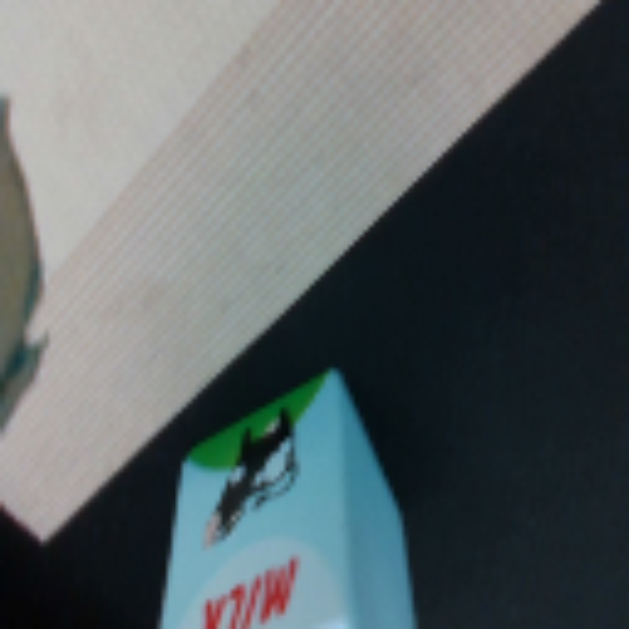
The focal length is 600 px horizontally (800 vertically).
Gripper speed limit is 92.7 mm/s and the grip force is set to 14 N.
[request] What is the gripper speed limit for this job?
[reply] The gripper speed limit is 92.7 mm/s.
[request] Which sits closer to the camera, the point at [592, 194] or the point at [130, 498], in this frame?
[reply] The point at [592, 194].
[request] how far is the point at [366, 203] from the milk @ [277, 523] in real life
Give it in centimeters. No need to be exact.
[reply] Approx. 6 cm.
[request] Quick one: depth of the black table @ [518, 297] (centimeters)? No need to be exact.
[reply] Approx. 16 cm.
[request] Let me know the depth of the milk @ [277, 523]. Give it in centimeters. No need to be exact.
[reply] Approx. 14 cm.
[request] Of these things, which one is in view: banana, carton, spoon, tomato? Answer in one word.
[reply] Carton
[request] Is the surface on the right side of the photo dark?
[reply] Yes, it's very dark.
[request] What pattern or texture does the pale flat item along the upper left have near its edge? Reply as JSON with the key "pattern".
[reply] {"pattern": "fine ribbed lines"}
